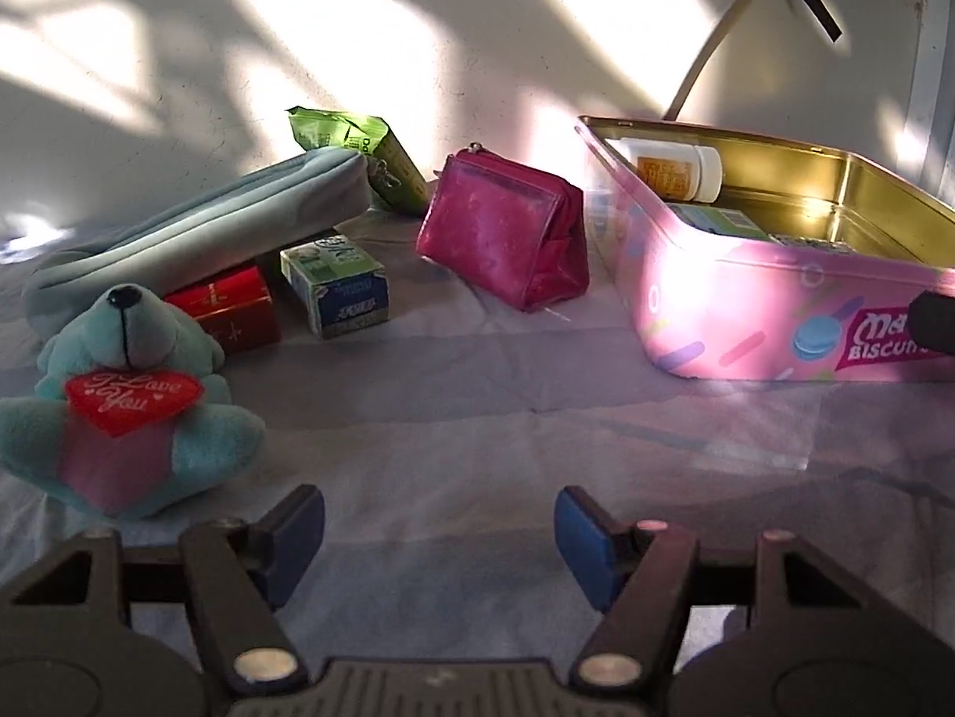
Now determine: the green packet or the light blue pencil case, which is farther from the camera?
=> the green packet
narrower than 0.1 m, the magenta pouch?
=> yes
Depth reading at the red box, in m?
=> 0.273 m
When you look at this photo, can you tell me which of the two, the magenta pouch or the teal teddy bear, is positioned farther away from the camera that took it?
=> the magenta pouch
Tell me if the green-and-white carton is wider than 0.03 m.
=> yes
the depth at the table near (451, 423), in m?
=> 0.240 m
